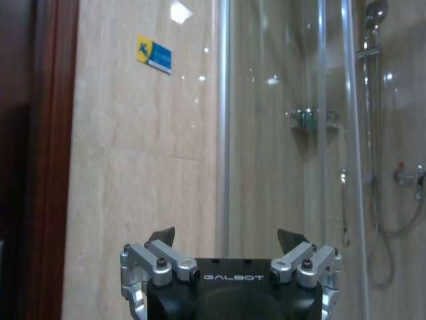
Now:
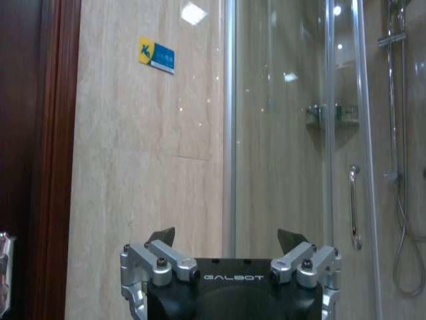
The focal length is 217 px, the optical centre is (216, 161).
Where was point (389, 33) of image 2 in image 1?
[365, 46]
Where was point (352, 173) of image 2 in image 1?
[342, 175]
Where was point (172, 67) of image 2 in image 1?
[169, 67]
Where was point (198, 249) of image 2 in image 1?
[193, 248]
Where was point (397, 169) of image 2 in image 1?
[372, 172]
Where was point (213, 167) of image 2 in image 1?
[208, 168]
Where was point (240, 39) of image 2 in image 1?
[234, 43]
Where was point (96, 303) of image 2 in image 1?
[93, 306]
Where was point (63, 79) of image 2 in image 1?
[61, 74]
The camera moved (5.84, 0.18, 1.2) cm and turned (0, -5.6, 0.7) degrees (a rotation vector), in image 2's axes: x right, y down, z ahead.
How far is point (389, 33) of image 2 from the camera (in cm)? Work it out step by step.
Same point in image 1: (365, 46)
Lens distortion: small, but non-square pixels can throw off triangulation
Estimated depth ≈ 109.7 cm
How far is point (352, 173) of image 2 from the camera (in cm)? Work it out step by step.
Same point in image 1: (342, 175)
Lens distortion: small
Without the rotation = (342, 175) rotated by (0, 5.6, -0.7) degrees = (372, 174)
Disparity in x = 372 − 352 = 20 px
Pixels from centre = 372 − 216 = 156 px
Depth = (focal length × move right − pixels from centre × move ahead) ÷ disparity = (217 × 5.84 − 156 × 1.2) ÷ 20 = (1267.28 − 187.2) ÷ 20 = 1080.08 ÷ 20 = 54.0 cm
